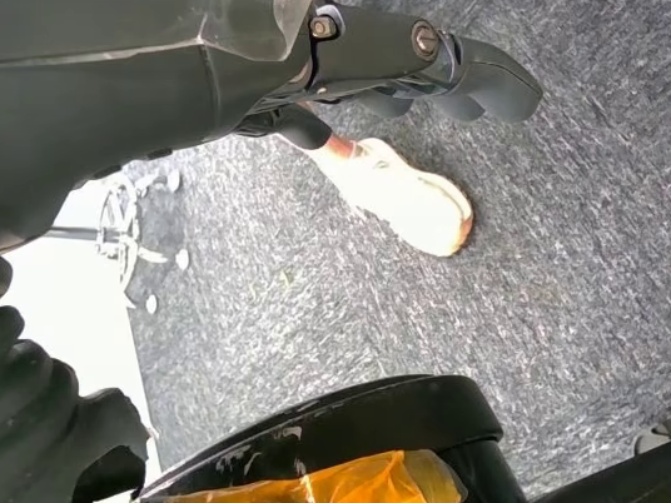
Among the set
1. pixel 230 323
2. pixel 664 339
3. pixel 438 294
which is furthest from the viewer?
pixel 230 323

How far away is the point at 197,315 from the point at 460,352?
0.72 metres

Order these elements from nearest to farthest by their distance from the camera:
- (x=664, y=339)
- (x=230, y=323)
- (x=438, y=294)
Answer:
(x=664, y=339), (x=438, y=294), (x=230, y=323)

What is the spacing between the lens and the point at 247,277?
112.6 cm

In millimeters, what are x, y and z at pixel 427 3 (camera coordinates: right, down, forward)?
(146, -392, 833)

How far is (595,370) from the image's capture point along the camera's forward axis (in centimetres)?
59.0

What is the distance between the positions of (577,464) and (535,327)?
0.533 feet

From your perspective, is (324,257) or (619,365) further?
(324,257)

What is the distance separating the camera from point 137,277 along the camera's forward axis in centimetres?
152.3

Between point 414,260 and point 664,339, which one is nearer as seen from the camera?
point 664,339

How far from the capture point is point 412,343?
78.9cm

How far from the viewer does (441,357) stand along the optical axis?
749 millimetres

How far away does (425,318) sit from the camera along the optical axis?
777mm

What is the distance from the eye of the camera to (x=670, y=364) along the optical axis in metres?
0.54

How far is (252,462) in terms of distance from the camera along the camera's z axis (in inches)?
4.30

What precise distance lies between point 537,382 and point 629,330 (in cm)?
12.8

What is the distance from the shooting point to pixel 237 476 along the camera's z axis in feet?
0.36

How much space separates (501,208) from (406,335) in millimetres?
238

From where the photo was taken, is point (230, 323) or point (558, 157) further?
point (230, 323)

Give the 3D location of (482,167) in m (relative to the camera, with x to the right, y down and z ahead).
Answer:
(0.204, -0.117, 0.730)

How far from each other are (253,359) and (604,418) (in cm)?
67.7

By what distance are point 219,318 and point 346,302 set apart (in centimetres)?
39.3

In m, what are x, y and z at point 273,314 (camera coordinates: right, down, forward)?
(-0.115, 0.120, 1.046)
